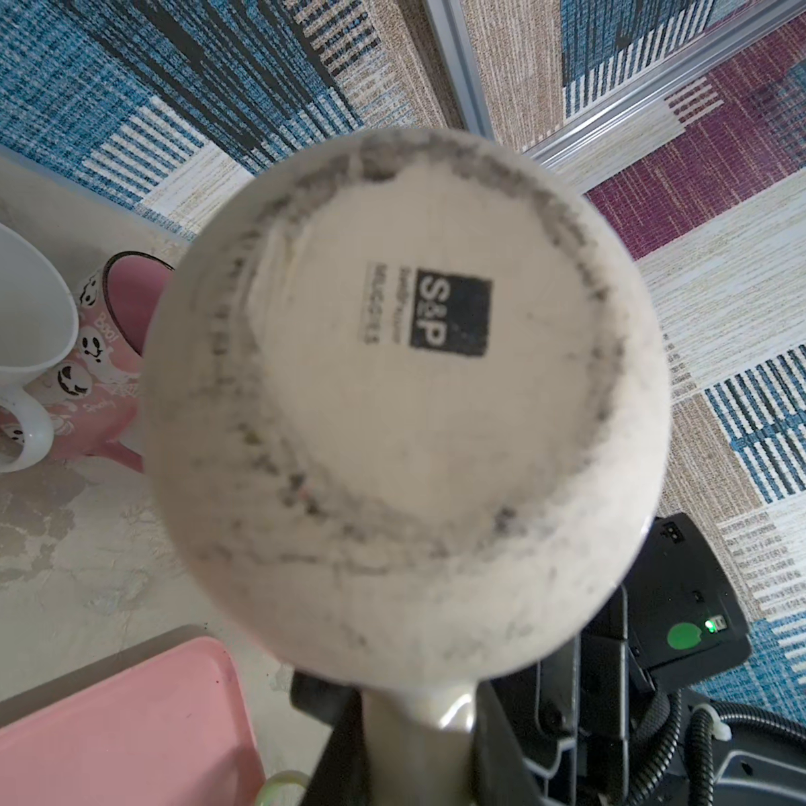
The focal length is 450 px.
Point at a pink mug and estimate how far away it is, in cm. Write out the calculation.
Pixel: (86, 393)
Edge pixels: (79, 457), (110, 258)
Span in the image = √((110 - 79)² + (457 - 258)²) = 201 px
Real span ≈ 12.8 cm
Distance from the camera = focal length · real span / span in the image = 450 · 12.8 / 201 = 28.7 cm
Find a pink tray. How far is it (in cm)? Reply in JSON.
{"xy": [149, 740], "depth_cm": 28.3}
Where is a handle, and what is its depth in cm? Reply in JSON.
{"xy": [33, 418], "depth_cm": 21.6}
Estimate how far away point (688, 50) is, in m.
0.669
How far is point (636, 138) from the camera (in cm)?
70.5
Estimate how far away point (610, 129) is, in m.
0.714
